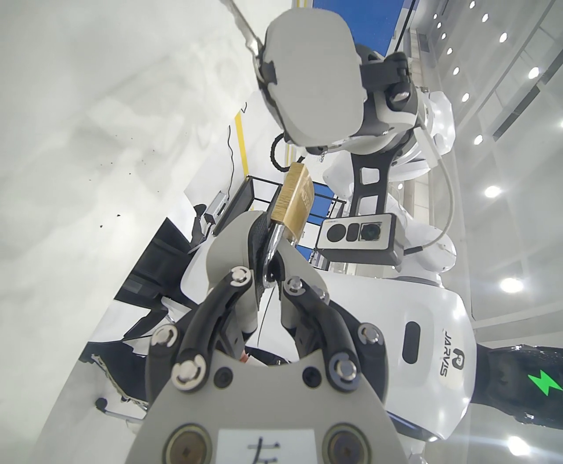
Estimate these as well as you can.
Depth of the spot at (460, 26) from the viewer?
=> 5267 mm
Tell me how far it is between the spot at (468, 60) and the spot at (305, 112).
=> 8607 mm
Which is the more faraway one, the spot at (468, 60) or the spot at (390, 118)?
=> The spot at (468, 60)
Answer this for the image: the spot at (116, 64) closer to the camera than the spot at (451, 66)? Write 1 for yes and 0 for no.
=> 1
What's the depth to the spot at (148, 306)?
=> 814 mm
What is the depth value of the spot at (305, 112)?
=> 115 mm
